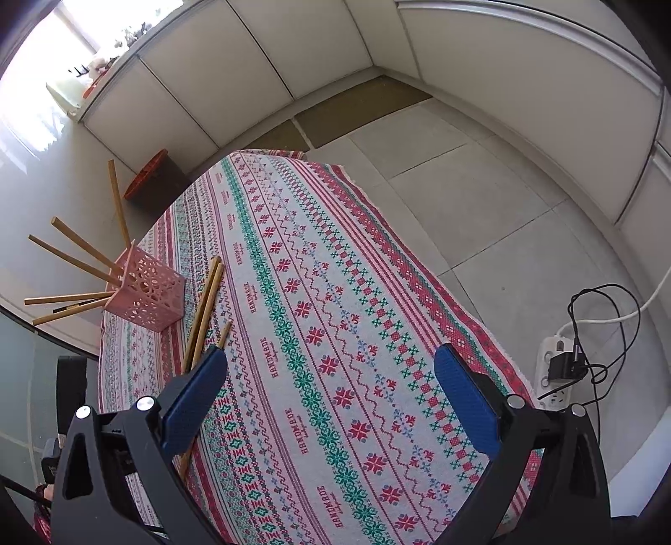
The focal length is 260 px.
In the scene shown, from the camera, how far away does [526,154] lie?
0.46m

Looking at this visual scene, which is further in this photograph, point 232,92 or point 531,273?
point 232,92

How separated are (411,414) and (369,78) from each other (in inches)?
50.90

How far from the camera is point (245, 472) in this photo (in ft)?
0.58

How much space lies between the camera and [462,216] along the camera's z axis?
1.603 ft

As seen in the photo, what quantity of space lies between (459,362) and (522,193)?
569 mm

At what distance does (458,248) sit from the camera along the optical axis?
46.5 centimetres

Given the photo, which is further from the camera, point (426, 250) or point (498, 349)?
point (426, 250)

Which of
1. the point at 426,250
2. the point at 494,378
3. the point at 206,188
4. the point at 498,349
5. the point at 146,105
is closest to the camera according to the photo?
the point at 494,378

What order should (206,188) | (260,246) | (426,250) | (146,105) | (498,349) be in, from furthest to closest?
(146,105), (426,250), (206,188), (260,246), (498,349)

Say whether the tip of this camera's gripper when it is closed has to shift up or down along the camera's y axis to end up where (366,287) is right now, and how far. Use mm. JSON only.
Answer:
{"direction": "up", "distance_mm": 28}

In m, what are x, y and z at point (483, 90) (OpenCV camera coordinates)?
(0.380, -0.464, 0.432)

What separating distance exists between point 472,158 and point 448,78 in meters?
0.27

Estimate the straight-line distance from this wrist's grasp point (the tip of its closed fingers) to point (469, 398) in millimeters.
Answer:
73

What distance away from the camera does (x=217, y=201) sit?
39.1 centimetres

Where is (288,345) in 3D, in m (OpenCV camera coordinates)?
(-0.037, 0.060, 0.219)

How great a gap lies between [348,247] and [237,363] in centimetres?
15.5

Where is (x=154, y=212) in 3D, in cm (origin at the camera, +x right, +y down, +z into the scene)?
(-72.7, -26.6, 86.6)

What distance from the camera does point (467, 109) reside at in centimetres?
58.1

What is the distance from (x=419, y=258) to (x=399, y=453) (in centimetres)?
40.5

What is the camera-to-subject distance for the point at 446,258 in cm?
46.8

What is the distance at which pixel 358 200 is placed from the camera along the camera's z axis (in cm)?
28.7

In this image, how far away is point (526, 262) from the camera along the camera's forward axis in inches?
15.26

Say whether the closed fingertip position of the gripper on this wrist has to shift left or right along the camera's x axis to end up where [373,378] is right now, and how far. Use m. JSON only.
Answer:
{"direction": "right", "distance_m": 0.030}

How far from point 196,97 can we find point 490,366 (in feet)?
4.00

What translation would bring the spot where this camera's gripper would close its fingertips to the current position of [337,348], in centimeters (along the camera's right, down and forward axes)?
(0.4, 2.0, 7.1)

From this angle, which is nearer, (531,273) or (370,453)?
(370,453)
